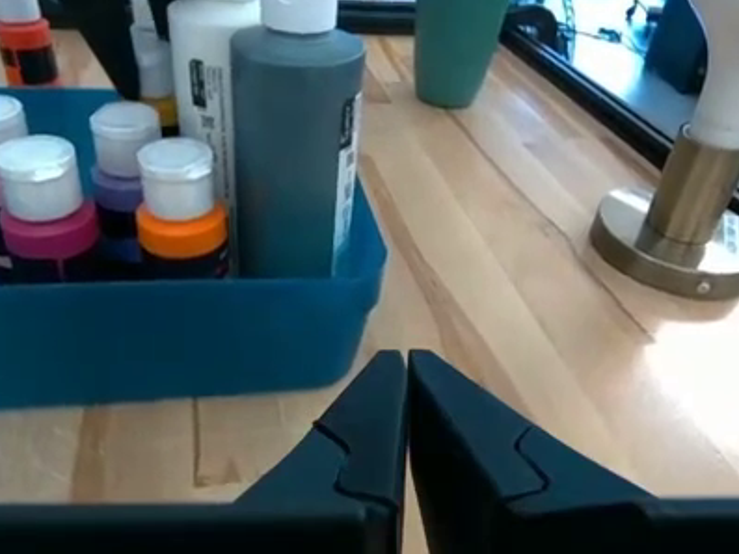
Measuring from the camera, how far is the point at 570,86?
0.616 metres

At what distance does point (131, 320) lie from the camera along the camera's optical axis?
0.218 meters

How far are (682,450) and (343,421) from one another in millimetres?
237

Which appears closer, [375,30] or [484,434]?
[484,434]

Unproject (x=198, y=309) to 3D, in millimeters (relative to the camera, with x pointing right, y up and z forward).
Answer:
(-62, -12, 220)

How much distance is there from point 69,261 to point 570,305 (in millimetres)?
250

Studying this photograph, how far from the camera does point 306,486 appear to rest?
6.1 centimetres

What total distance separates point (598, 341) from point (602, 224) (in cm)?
9.7

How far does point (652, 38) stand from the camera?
3.651 m

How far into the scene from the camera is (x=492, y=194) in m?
0.427

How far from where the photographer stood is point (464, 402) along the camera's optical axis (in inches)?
3.27

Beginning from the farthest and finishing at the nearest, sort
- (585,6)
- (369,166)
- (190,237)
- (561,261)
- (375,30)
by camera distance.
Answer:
(585,6)
(375,30)
(369,166)
(561,261)
(190,237)

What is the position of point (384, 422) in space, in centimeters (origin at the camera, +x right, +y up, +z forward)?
(0.2, -1.8, 7.6)

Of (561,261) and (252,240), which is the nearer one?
(252,240)

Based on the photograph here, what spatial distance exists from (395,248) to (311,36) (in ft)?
0.560

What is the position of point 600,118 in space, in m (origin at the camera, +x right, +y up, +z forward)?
(0.214, 0.148, 0.565)

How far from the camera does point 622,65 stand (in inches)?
147.92

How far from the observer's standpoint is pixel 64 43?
602 millimetres

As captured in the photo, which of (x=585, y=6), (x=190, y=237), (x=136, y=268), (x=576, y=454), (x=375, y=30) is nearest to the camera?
(x=576, y=454)

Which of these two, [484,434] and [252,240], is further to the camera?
[252,240]

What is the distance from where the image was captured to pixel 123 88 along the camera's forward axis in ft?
0.951

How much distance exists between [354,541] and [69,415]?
24.5 centimetres
